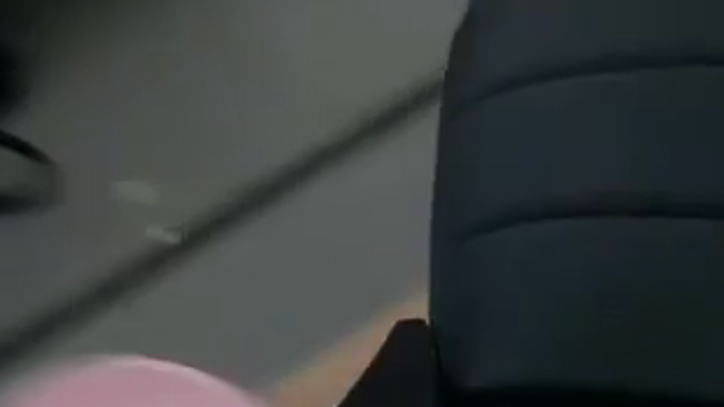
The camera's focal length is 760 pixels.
<question>I want to know how far point (359, 177) is from the camera.
A) 1.07 m
B) 1.63 m</question>
<answer>B</answer>
<question>hey which is further back, point (80, 261) or point (45, 3)
A) point (45, 3)
B) point (80, 261)</question>
<answer>A</answer>
<question>quick q: point (327, 38) under 3 m from the cam?
A) No
B) Yes</question>
<answer>B</answer>
<question>Check if point (373, 275) is closer to camera than point (138, 38).
A) Yes
B) No</question>
<answer>A</answer>
